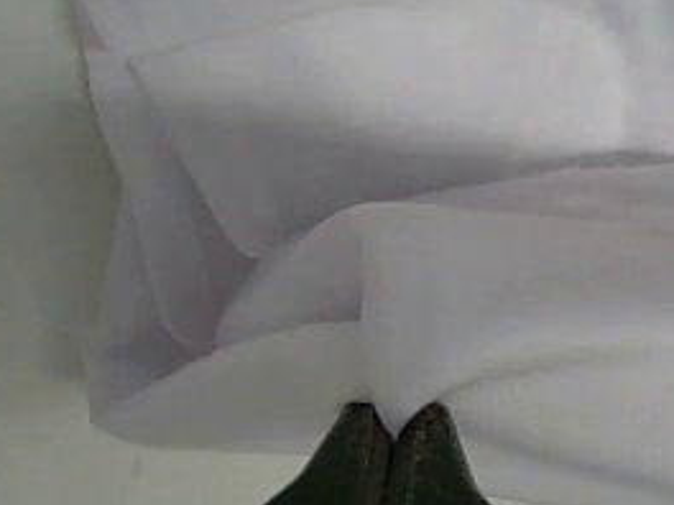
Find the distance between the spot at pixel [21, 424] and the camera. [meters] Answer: ~0.296 m
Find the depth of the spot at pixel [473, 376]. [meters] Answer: ~0.153 m
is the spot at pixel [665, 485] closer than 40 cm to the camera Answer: yes
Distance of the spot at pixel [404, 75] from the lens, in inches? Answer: ~10.9 in
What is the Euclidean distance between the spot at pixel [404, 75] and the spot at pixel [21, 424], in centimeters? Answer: ~14.8 cm
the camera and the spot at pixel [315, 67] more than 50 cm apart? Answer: no
